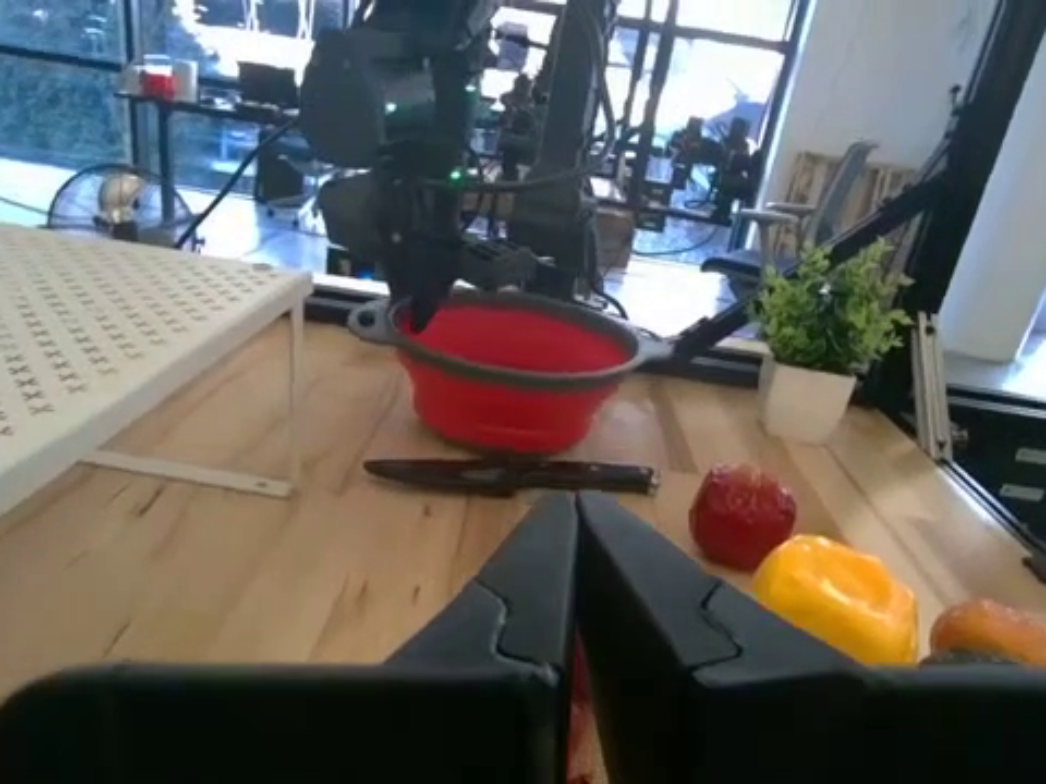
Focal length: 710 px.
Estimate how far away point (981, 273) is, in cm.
359.3
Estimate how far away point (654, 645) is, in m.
0.066
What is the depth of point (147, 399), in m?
0.236
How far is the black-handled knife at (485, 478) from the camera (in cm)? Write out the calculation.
Physical span: about 18.7 cm
Edge pixels: (382, 478), (657, 478)
Span in the image = 657 - 382 = 275 px
Distance from the camera = focal length * physical span / span in the image = 710 * 18.7 / 275 = 48.3 cm
